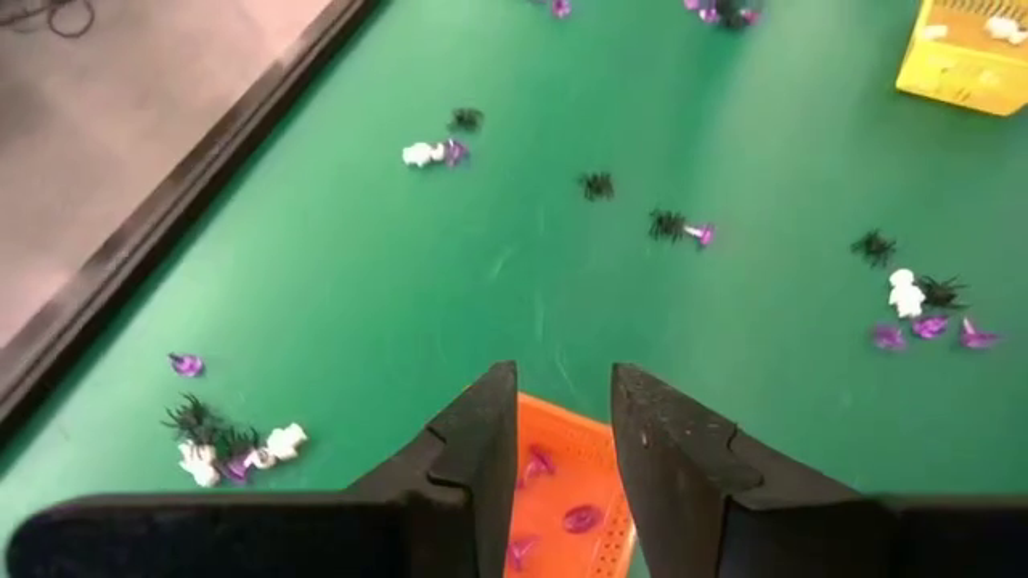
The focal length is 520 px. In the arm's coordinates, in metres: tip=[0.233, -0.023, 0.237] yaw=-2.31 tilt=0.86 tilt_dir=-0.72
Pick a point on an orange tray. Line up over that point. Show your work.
Orange tray: at (566, 554)
Spot straight below the gripper: (549, 516)
Error right in the image ~ 0.010 m
Error up in the image ~ -0.021 m
Image right, in the arm's axes = (cos(yaw), sin(yaw)) = (cos(-2.31), sin(-2.31)) = (-0.674, -0.739)
Image up, in the arm's axes = (-sin(yaw), cos(yaw)) = (0.739, -0.674)
Move = error right * image right + error up * image up = 0.010 * (-0.674, -0.739) + (-0.021) * (0.739, -0.674) = (-0.022, 0.007) m
New position = tip + move = (0.233, -0.023) + (-0.022, 0.007) = (0.211, -0.016) m
Length of the move = sqrt((-0.022)**2 + 0.007**2) = 0.023 m
Already lined up (within 0.02 m)? 0.023 >= 0.02, so no
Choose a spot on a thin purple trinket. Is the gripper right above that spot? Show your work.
Thin purple trinket: at (187, 363)
Spot straight below the gripper: (549, 516)
Error right in the image ~ -0.270 m
Error up in the image ~ 0.110 m
Image right, in the arm's axes = (cos(yaw), sin(yaw)) = (cos(-2.31), sin(-2.31)) = (-0.674, -0.739)
Image up, in the arm's axes = (-sin(yaw), cos(yaw)) = (0.739, -0.674)
Move = error right * image right + error up * image up = -0.270 * (-0.674, -0.739) + 0.110 * (0.739, -0.674) = (0.263, 0.125) m
New position = tip + move = (0.233, -0.023) + (0.263, 0.125) = (0.496, 0.102) m
Length of the move = sqrt(0.263**2 + 0.125**2) = 0.291 m
Lined up (within 0.02 m)? 0.291 >= 0.02, so no
